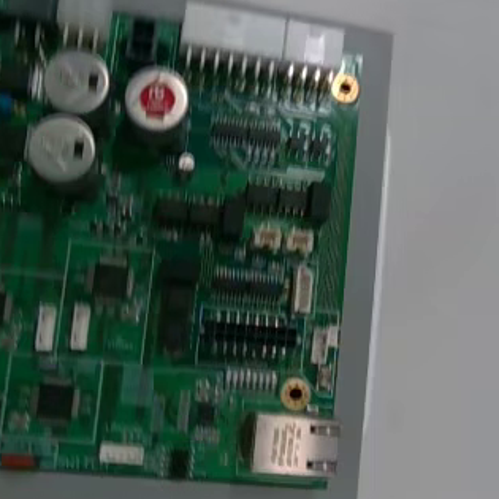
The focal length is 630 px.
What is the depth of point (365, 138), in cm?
20.3
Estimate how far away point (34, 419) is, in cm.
17.9
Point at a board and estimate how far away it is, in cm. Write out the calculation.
Location: (81, 230)
Edge pixels: (110, 474), (133, 15)
Size in pixels = √((133 - 110)² + (474 - 15)²) = 460 px
True size ≈ 13.7 cm
Distance from the camera = focal length · true size / size in pixels = 630 · 13.7 / 460 = 18.8 cm
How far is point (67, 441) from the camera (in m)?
0.180
